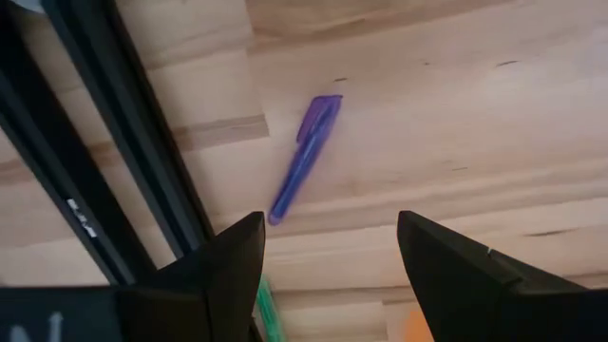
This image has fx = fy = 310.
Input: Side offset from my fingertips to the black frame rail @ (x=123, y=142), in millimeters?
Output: From here, 103 millimeters left.
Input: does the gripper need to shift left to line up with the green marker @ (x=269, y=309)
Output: yes
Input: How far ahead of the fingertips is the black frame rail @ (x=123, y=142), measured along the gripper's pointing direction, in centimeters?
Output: The black frame rail @ (x=123, y=142) is 5.4 centimeters ahead.
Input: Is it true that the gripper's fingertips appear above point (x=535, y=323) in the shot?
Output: Yes.
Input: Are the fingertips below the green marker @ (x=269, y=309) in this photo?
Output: No.
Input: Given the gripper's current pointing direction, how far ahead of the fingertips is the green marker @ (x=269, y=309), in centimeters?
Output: Approximately 7.9 centimeters.
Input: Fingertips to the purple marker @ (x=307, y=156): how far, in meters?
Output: Estimated at 0.067 meters.
